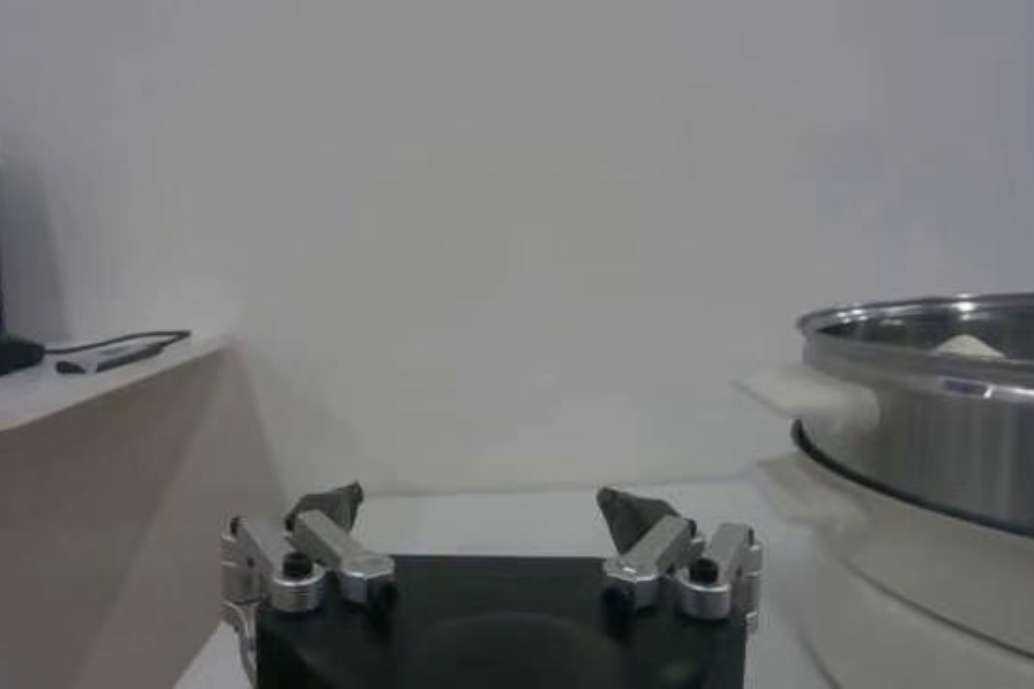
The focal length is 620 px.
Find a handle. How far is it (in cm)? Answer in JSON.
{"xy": [808, 395], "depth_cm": 32.5}
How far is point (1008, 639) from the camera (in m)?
0.272
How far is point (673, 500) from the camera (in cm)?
65.1
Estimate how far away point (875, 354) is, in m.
0.306
